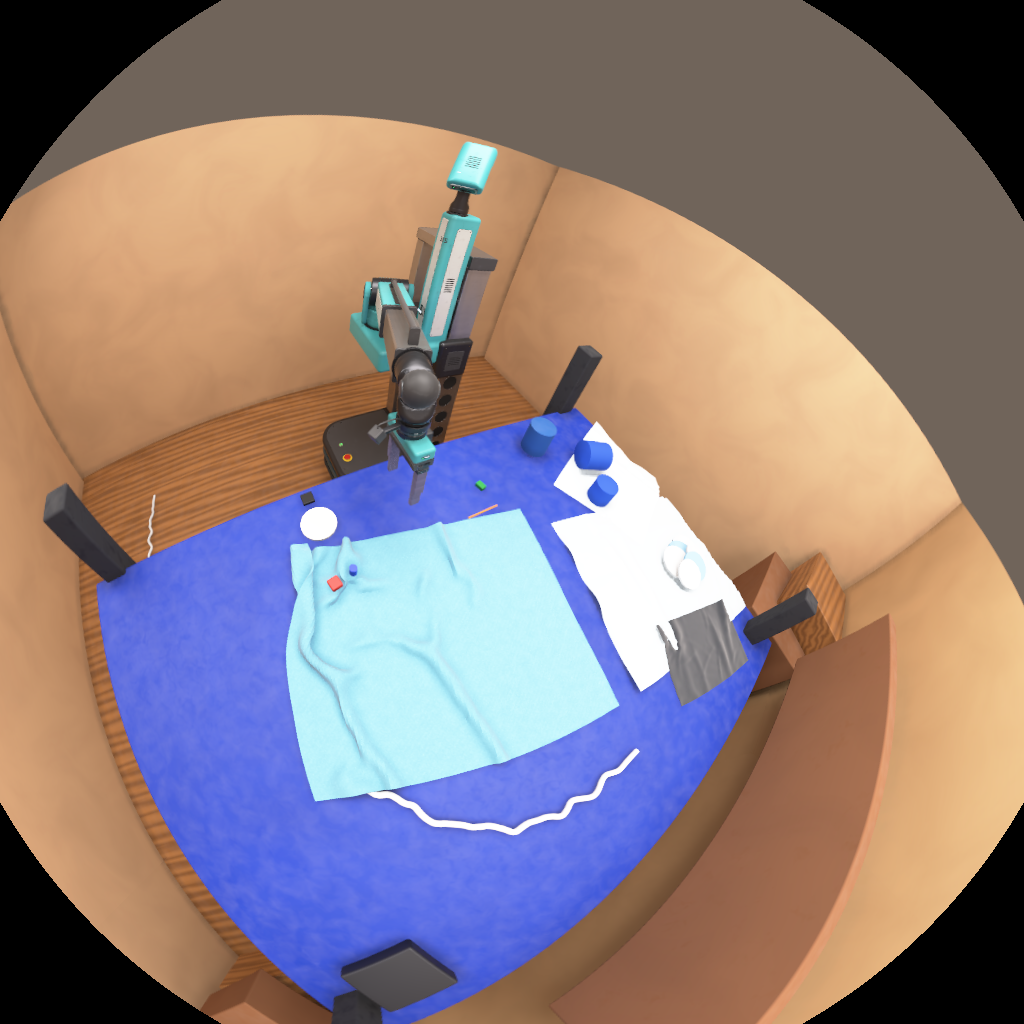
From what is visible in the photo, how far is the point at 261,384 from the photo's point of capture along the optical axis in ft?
5.942

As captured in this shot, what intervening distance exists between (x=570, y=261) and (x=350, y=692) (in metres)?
2.574

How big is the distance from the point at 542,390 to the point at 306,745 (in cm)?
262.0

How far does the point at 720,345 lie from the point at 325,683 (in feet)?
7.090

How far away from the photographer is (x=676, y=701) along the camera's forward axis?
867mm

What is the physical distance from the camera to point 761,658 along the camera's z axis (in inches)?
41.90

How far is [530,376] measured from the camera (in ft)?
8.755

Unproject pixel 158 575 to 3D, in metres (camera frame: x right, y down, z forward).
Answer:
(-0.899, 0.162, 0.571)

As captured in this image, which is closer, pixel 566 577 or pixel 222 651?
pixel 222 651

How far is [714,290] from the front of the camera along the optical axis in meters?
1.406

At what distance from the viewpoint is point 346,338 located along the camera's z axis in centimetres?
200.7

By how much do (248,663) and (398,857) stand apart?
1.729ft

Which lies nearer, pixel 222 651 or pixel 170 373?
pixel 222 651

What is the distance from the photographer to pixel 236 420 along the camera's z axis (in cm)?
176.1

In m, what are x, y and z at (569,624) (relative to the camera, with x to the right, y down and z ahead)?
(0.154, 0.301, 0.908)

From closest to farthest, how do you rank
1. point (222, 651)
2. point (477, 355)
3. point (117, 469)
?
point (222, 651), point (117, 469), point (477, 355)

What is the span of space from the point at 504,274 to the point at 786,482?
243.2 centimetres

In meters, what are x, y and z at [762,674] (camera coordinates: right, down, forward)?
(1.188, 0.770, 1.265)

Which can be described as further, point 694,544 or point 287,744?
point 694,544

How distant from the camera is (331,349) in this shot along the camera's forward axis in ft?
6.550

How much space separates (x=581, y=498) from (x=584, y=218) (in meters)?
1.955

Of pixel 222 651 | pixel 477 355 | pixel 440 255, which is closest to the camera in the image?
pixel 222 651

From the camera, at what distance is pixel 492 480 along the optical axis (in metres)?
1.116
